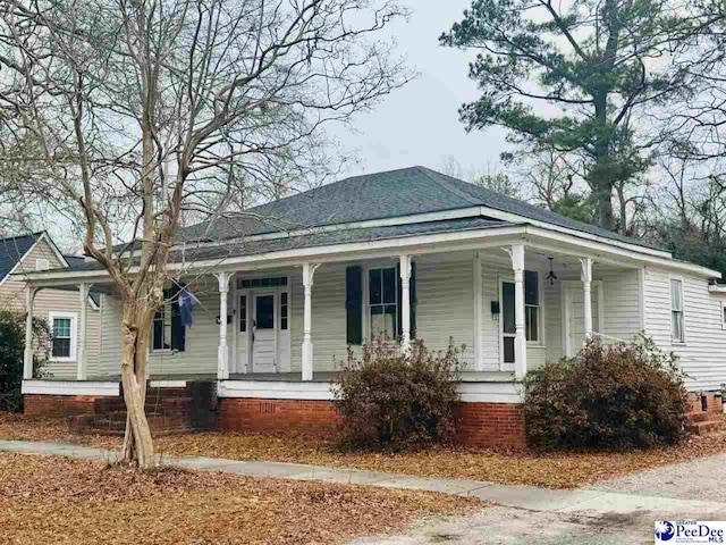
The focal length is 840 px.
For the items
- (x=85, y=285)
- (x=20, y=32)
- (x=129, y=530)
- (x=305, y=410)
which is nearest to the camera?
(x=129, y=530)

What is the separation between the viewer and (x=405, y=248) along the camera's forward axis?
47.6 feet

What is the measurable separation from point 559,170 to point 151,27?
32.3 meters

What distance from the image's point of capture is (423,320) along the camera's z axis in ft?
53.7

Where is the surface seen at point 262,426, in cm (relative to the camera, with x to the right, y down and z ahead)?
(-187, 287, 1573)

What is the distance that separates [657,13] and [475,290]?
14.9m

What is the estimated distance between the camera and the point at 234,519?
26.1 feet

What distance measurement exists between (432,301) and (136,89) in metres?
7.11

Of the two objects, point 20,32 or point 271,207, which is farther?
point 271,207

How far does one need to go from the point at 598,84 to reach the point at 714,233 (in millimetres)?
8620

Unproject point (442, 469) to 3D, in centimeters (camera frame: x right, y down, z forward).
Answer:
(107, 264, 1132)

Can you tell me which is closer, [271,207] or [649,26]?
[271,207]

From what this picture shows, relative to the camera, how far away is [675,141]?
24.4 meters

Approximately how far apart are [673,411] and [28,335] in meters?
14.2

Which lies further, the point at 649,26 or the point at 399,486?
the point at 649,26

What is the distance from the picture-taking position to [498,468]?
445 inches

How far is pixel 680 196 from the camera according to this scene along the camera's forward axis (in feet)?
131

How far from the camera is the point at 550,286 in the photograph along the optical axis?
706 inches

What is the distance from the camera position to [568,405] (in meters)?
12.5

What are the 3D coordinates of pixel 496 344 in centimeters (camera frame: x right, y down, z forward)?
(253, 137, 1605)

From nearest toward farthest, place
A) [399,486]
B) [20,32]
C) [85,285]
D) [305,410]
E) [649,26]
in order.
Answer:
[399,486]
[20,32]
[305,410]
[85,285]
[649,26]

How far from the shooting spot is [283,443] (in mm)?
14477

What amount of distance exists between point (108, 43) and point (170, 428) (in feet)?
24.8
